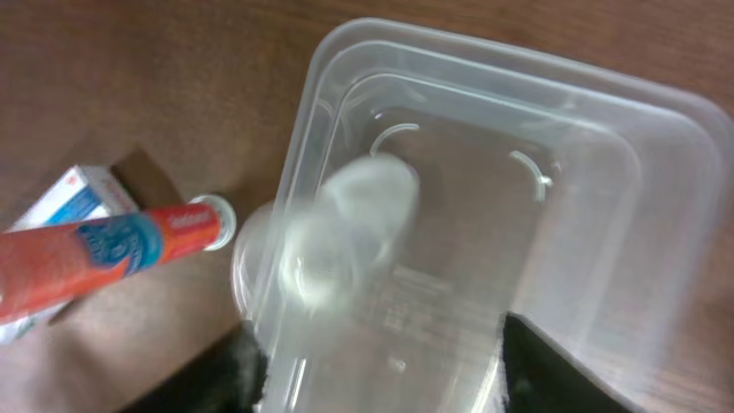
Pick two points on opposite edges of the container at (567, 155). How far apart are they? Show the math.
Physical span ≈ 24.2 cm
Edges: (275, 203), (686, 295)
Span in the image = √((686 − 275)² + (295 − 203)²) = 421 px
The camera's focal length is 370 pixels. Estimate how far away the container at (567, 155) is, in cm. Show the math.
Depth = focal length × physical span / span in the image = 370 × 24.2 / 421 = 21.3 cm
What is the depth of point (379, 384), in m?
0.235
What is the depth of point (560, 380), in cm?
6.3
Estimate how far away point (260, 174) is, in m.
0.230
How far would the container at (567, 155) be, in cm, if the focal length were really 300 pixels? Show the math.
Depth = focal length × physical span / span in the image = 300 × 24.2 / 421 = 17.2 cm
